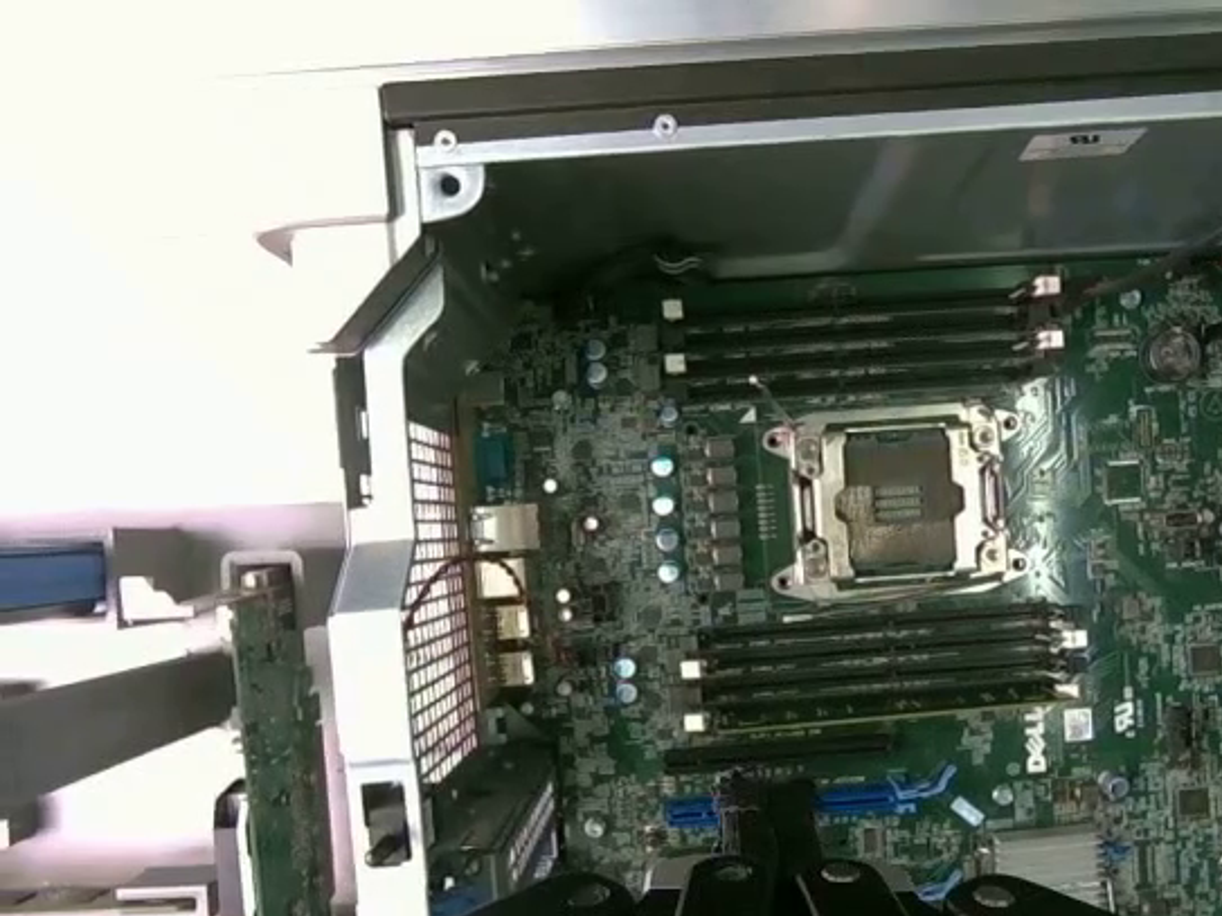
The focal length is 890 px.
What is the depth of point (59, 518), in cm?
36.5
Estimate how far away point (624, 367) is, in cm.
34.6
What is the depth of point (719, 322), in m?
0.339
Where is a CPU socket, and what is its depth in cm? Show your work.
Location: (896, 489)
Edge pixels: (792, 508), (1001, 494)
Apparent span = √((1001 − 792)² + (508 − 494)²) = 209 px
True span ≈ 8.3 cm
Distance from the camera = focal length × true span / apparent span = 890 × 8.3 / 209 = 35.3 cm
